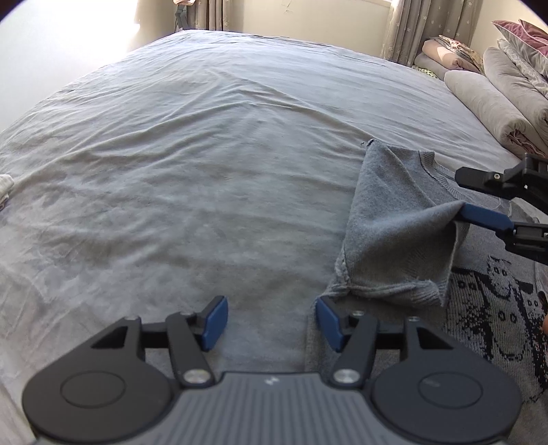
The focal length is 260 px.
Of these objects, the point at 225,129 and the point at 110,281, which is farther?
the point at 225,129

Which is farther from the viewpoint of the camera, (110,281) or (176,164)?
(176,164)

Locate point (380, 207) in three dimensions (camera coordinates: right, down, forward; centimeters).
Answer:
(9.8, -3.1, 21.6)

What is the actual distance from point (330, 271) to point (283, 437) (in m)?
0.146

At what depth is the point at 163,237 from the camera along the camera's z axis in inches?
7.41

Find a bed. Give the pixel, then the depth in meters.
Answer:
(206,154), 0.263 meters

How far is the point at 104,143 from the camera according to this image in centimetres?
26.7

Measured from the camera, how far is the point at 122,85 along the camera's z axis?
44.4 centimetres

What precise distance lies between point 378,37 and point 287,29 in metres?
0.786

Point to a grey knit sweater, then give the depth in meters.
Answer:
[404,240], 0.177 meters

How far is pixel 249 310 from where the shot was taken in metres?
0.157

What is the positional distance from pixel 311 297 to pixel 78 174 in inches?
11.42

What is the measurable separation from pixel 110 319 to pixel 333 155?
272 mm

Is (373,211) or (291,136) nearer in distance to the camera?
(373,211)

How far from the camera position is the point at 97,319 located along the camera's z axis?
0.138m

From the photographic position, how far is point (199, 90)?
1.293 feet

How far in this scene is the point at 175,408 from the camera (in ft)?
0.155

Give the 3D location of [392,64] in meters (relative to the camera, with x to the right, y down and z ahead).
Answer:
(0.577, -0.846, 0.910)

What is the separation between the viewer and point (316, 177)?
0.826 feet
